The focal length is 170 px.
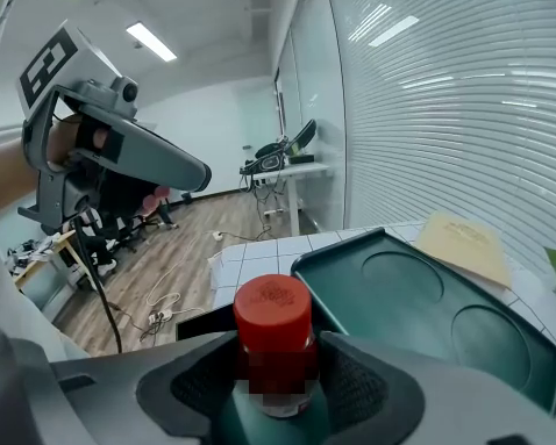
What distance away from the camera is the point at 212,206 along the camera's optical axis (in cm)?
368.0

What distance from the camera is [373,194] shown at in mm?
860

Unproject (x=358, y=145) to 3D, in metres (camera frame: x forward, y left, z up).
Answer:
(0.926, -0.453, 0.445)

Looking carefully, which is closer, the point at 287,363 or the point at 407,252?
the point at 287,363

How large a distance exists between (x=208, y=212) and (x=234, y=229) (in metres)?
1.21

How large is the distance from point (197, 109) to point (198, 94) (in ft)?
1.13

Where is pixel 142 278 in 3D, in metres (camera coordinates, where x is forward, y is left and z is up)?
(1.600, 1.511, -0.576)

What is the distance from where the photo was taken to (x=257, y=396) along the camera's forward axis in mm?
65

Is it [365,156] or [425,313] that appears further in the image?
[365,156]

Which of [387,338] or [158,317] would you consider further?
[158,317]

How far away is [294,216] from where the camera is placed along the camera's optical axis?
1.65 metres

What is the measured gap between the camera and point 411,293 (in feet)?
0.41

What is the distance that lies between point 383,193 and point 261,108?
12.423 feet

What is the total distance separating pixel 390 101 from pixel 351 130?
1.202 feet

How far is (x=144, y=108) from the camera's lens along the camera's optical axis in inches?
129.23

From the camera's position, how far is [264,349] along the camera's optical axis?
2.38 inches

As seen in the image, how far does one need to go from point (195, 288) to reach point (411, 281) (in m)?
1.61

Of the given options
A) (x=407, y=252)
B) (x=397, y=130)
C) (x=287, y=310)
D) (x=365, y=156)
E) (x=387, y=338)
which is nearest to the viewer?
(x=287, y=310)

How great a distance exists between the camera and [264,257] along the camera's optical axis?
12.74 inches

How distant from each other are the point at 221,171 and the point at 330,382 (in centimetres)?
443.9

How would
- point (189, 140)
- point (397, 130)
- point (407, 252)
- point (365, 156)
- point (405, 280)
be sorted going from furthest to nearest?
point (189, 140)
point (365, 156)
point (397, 130)
point (407, 252)
point (405, 280)

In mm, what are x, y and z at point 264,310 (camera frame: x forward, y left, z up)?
(59, 5, -32)

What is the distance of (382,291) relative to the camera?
13.6cm
